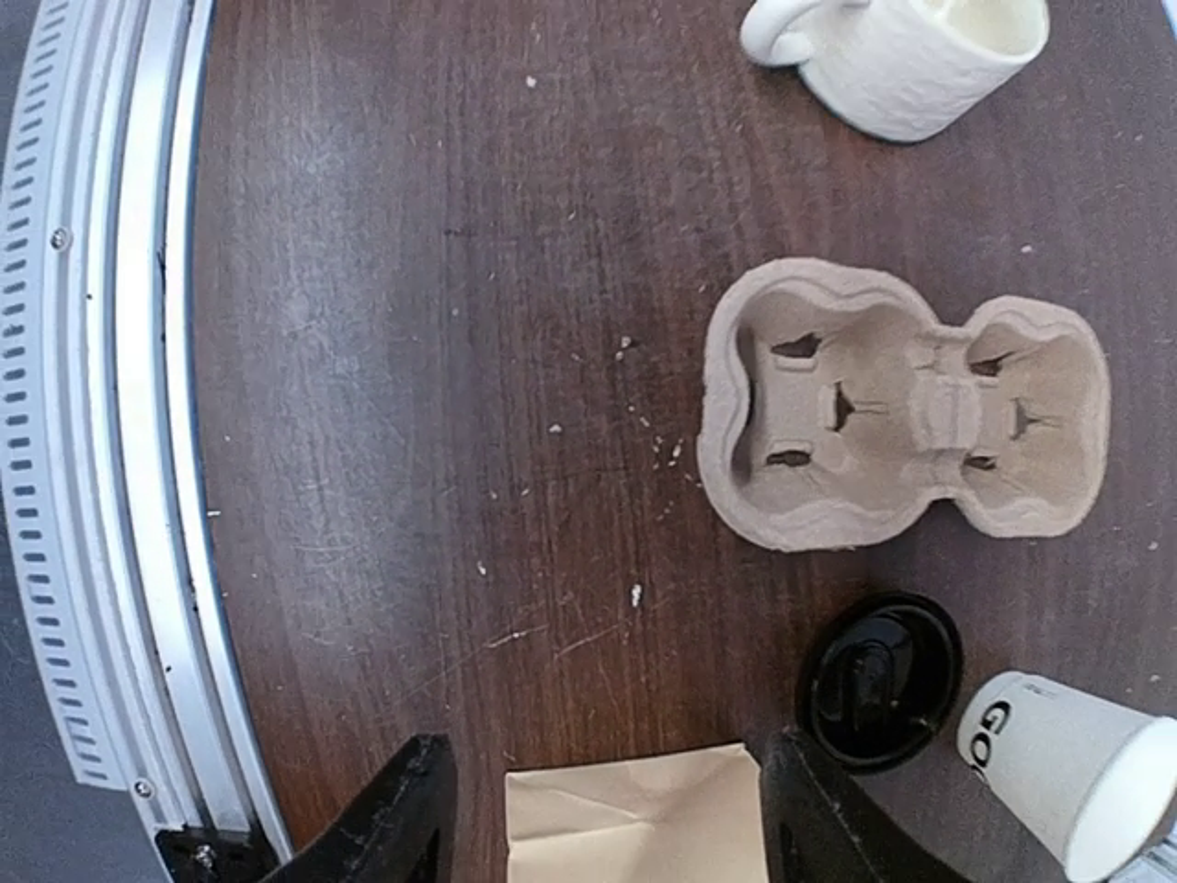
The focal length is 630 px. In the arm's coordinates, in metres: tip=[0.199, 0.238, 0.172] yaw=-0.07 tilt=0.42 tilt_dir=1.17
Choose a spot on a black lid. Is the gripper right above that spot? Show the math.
Black lid: pixel (879, 672)
Spot straight below the gripper: (549, 568)
Gap right in the picture ≈ 0.155 m
Gap up in the picture ≈ -0.063 m
Picture right, in the arm's axes = (cos(yaw), sin(yaw)) = (cos(-0.07), sin(-0.07)) = (0.998, -0.070)
Picture up, in the arm's axes = (-sin(yaw), cos(yaw)) = (0.070, 0.998)
Move = gap right · picture right + gap up · picture up = 0.155 · (0.998, -0.070) + (-0.063) · (0.070, 0.998) = (0.150, -0.074) m
New position = tip + move = (0.199, 0.238) + (0.150, -0.074) = (0.349, 0.164) m
Length of the move = √(0.150² + (-0.074)²) = 0.167 m
Lined up (within 0.02 m)? 0.167 ≥ 0.02, so no
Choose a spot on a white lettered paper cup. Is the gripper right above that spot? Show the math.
White lettered paper cup: pixel (1080, 764)
Spot straight below the gripper: (549, 568)
Gap right in the picture ≈ 0.219 m
Gap up in the picture ≈ -0.094 m
Picture right, in the arm's axes = (cos(yaw), sin(yaw)) = (cos(-0.07), sin(-0.07)) = (0.998, -0.070)
Picture up, in the arm's axes = (-sin(yaw), cos(yaw)) = (0.070, 0.998)
Move = gap right · picture right + gap up · picture up = 0.219 · (0.998, -0.070) + (-0.094) · (0.070, 0.998) = (0.212, -0.109) m
New position = tip + move = (0.199, 0.238) + (0.212, -0.109) = (0.411, 0.129) m
Length of the move = √(0.212² + (-0.109)²) = 0.238 m
Lined up (within 0.02 m)? 0.238 ≥ 0.02, so no
